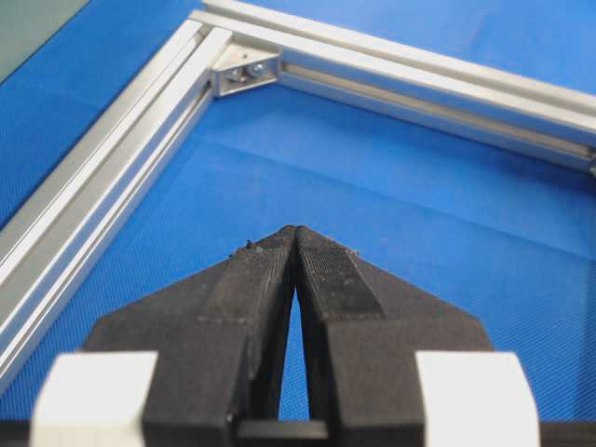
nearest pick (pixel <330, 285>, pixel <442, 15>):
pixel <330, 285>
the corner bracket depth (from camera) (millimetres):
336
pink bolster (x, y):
no pink bolster visible
